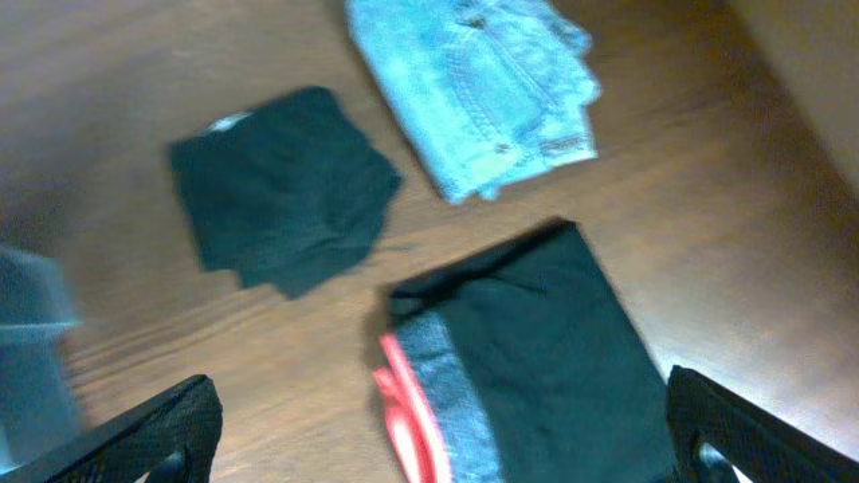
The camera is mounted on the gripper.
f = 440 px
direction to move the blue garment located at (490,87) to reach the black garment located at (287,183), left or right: left
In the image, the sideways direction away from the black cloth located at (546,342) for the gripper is left.
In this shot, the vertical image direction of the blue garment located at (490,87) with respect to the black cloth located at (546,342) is up.
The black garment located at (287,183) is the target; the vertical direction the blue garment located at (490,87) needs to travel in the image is down.
